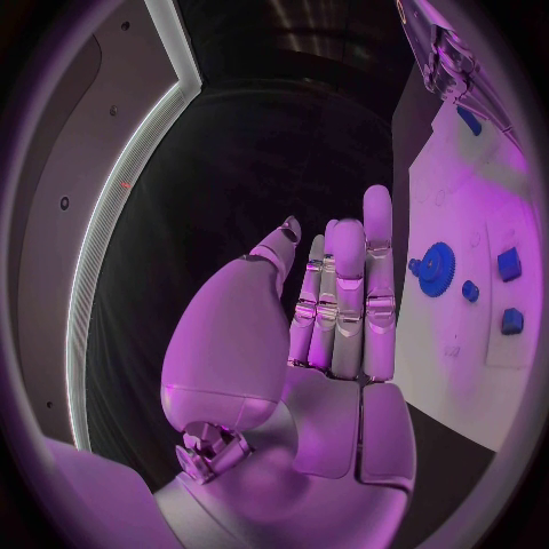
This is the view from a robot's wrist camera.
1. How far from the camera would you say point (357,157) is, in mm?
638 millimetres
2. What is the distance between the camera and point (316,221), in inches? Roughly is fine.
24 inches
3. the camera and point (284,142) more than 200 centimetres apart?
No
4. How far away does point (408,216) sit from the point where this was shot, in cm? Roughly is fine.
23 centimetres
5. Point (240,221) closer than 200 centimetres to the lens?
Yes
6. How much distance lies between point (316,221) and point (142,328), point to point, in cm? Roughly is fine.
95 centimetres
